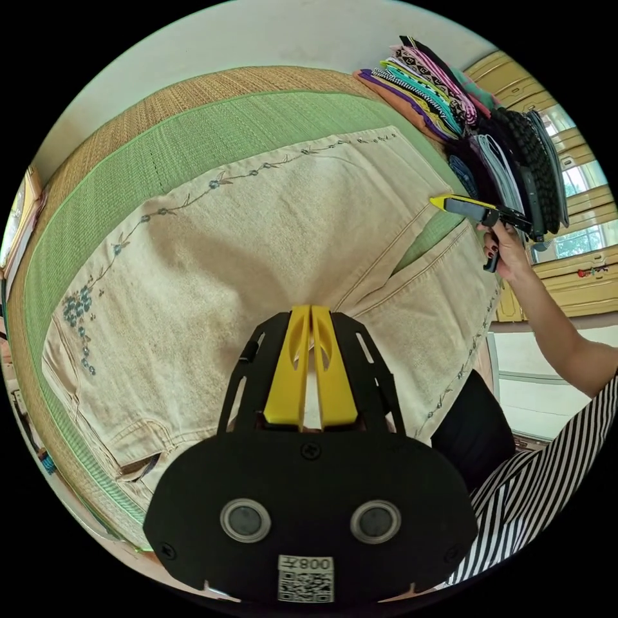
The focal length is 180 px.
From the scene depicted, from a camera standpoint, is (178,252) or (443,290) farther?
(443,290)

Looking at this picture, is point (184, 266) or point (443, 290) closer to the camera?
point (184, 266)

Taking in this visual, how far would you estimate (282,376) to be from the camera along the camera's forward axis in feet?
0.255

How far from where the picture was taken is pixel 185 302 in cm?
17.2

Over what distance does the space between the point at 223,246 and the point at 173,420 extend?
216 millimetres

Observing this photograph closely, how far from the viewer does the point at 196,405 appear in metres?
0.165

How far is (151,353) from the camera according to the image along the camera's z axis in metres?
0.156

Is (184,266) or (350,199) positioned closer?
(184,266)

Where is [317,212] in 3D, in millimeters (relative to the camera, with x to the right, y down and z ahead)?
(4, -137, 222)

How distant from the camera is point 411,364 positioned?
9.09 inches

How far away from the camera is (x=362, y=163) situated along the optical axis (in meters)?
0.255

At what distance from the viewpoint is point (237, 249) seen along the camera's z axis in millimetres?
191

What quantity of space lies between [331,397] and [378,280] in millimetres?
200

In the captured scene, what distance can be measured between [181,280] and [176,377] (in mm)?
109

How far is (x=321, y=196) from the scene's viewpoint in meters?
0.226

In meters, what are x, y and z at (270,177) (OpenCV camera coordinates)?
(-0.061, -0.191, 0.207)

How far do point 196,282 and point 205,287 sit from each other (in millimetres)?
13

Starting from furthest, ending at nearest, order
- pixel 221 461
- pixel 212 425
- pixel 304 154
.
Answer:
pixel 304 154
pixel 212 425
pixel 221 461

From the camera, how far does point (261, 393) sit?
0.070 meters

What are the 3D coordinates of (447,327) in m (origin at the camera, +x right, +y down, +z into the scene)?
(0.230, 0.023, 0.264)

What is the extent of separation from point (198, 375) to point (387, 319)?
0.785 ft

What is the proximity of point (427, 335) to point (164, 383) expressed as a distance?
0.360 metres

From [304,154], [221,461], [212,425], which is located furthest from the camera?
[304,154]
